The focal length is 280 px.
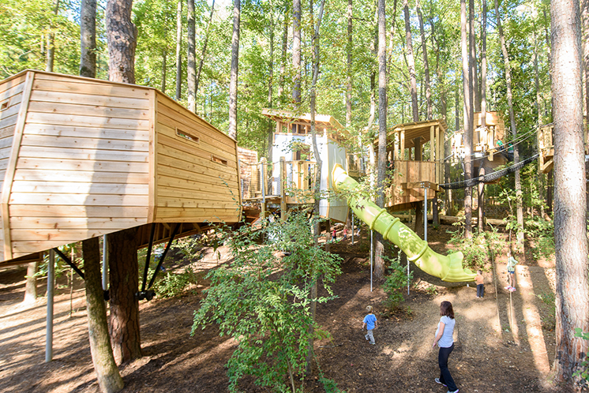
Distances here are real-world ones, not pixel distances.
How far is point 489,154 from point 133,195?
13.3 metres

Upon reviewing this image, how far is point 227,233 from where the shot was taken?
3.73 metres

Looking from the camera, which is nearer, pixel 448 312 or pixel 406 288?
pixel 448 312

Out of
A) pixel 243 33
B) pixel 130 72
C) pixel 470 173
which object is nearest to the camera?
pixel 130 72

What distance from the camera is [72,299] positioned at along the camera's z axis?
8934mm

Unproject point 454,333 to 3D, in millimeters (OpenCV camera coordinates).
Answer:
(3830, 3282, 6446)

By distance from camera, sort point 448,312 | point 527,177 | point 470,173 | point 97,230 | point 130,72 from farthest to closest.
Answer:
point 527,177 > point 470,173 > point 130,72 > point 448,312 > point 97,230

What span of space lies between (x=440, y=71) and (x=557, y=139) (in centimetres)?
2237

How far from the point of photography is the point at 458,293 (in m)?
8.45

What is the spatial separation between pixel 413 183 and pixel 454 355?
6863 mm

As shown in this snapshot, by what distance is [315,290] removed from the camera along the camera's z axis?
196 inches

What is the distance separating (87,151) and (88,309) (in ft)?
8.88

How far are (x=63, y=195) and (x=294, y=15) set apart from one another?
22.4 ft

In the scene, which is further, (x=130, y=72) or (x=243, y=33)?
(x=243, y=33)

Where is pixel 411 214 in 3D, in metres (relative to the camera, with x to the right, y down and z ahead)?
(6.53, 1.02, 15.42)

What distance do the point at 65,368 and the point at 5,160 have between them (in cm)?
420

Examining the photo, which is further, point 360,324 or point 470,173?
point 470,173

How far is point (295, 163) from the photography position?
10606 millimetres

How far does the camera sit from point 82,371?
17.1ft

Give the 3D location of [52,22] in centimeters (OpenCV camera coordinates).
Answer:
(-836, -600, 1064)

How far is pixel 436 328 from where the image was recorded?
6595 millimetres

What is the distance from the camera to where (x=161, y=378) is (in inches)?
196

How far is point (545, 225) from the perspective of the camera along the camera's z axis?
7.74 metres
